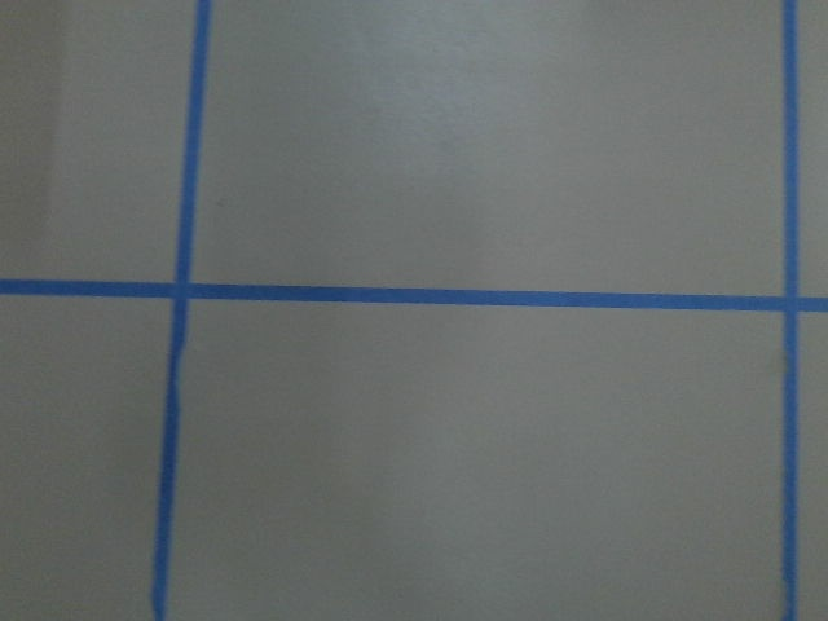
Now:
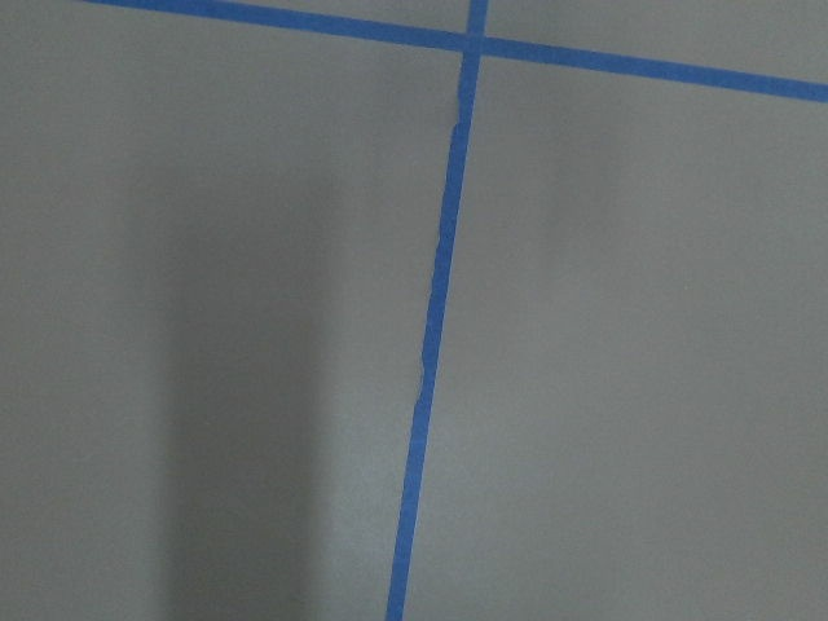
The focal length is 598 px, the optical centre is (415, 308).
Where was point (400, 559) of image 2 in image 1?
out of view
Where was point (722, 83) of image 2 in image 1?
out of view
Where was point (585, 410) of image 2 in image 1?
out of view
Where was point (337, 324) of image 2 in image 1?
[744, 559]
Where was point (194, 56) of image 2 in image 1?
[594, 341]
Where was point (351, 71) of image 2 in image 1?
[725, 338]
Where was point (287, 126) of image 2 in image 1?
[679, 390]
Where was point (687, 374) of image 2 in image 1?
out of view
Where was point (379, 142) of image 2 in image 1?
[757, 394]
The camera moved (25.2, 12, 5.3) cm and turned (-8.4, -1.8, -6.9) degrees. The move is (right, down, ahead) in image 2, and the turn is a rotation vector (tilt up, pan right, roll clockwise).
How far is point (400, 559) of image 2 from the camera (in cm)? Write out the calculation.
Same point in image 1: out of view, so can't triangulate
Estimated depth ≈ 35.6 cm
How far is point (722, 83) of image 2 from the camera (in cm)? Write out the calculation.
Same point in image 1: out of view, so can't triangulate
Estimated depth ≈ 33.7 cm
